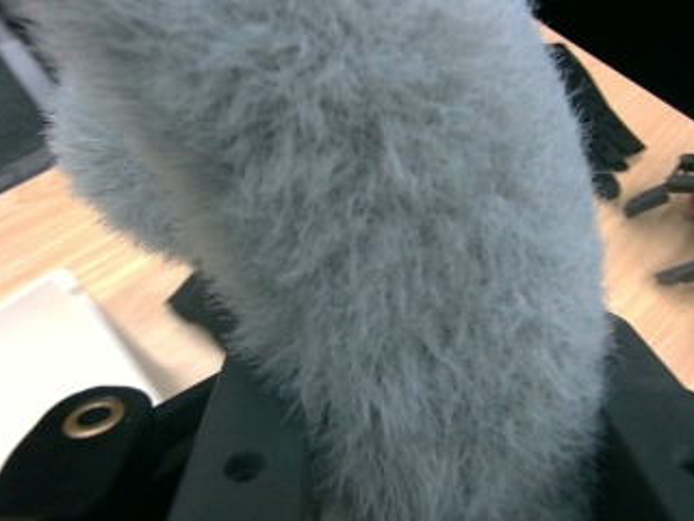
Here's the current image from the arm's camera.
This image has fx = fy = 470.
Camera distance of the point at (x=595, y=157)? (Unit: inches) A rough figure will do.
approximately 18 inches
What's farther from the viewpoint: the mitten at (x=371, y=242) or the point at (x=571, y=68)?
the point at (x=571, y=68)
Is the point at (x=122, y=268) located more distant from the camera compared to the point at (x=304, y=192)? Reply YES or NO.
YES
Does the camera see the point at (x=11, y=341) from a shorter distance than the point at (x=519, y=439)? Reply YES or NO.
NO
What's the 3D distance the point at (x=337, y=411) to the mitten at (x=371, y=242)? (Unit: inches) A rough figure will do.
approximately 1 inch
Straight-line distance, the point at (x=122, y=268) to the point at (x=519, y=439)? (Unit: inches) A rough figure will do.
approximately 16 inches
